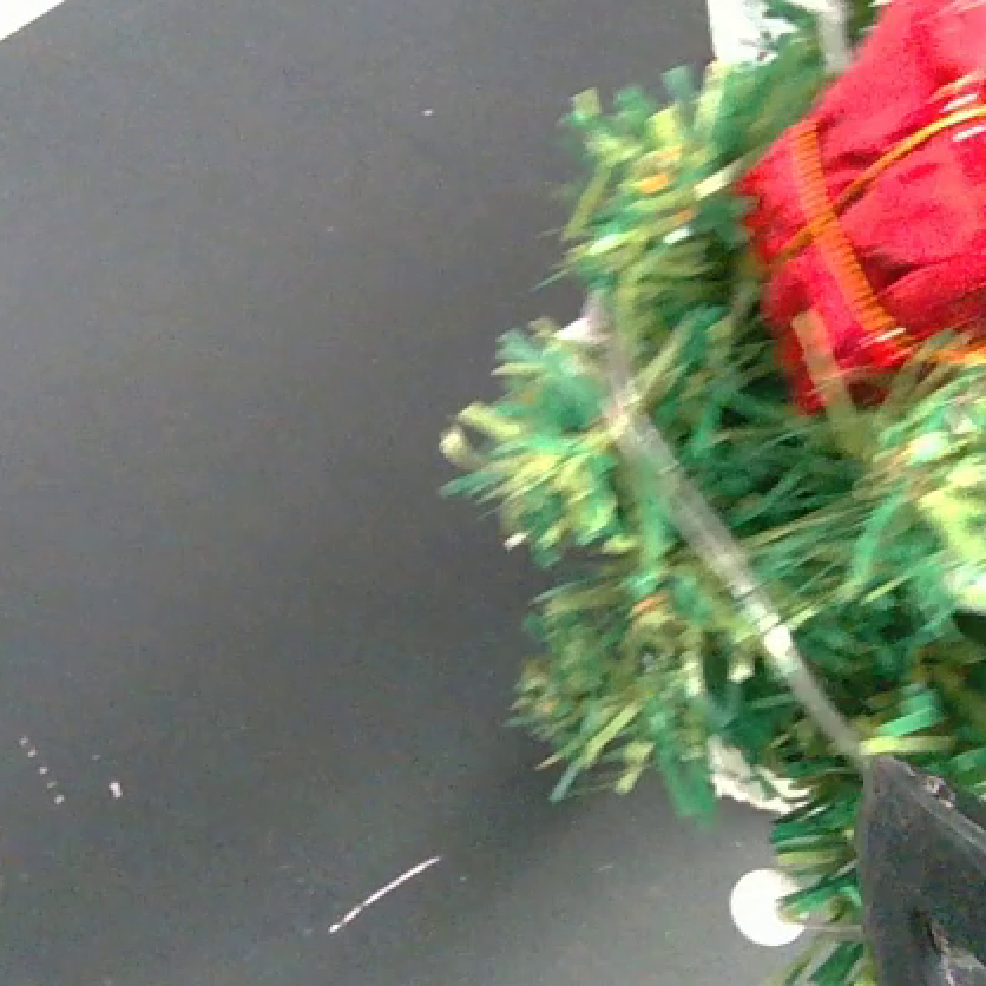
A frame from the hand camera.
> what in-plane offset gets the end effector aligned with the red foil gift ornament at [956, 194] in the wrist cam view
Reply in plain English.
Depth aside, aligning with the red foil gift ornament at [956, 194] needs a move of 2.1 in to the right and 2.3 in up.
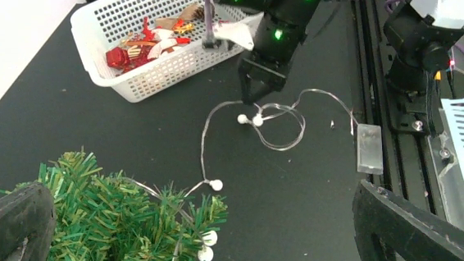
> what in-plane offset gets the end effector aligned with the white bead at [210, 236] in the wrist cam view
Reply in plain English.
Depth aside, aligning with the white bead at [210, 236] needs a move of 0.2 in to the right and 7.9 in down.
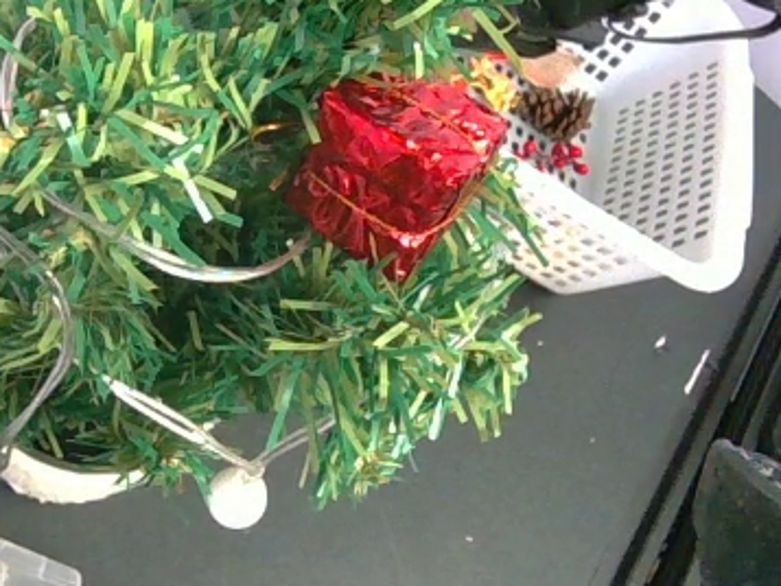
> what in-plane offset gets the end effector aligned with the red foil gift ornament at [408, 147] in the wrist cam view
Reply in plain English.
Depth aside, aligning with the red foil gift ornament at [408, 147] needs a move of 0.8 in to the right and 0.3 in up.
